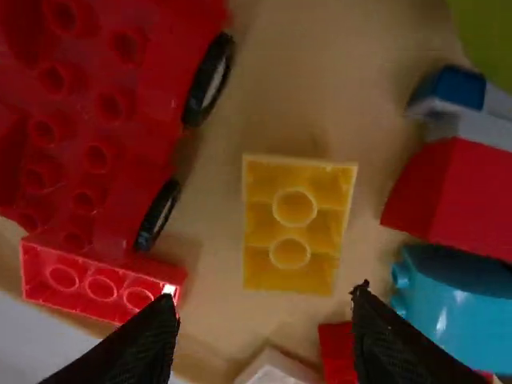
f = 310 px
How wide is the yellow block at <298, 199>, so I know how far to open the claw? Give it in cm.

3.1cm.

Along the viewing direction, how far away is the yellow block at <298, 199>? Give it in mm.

97mm.

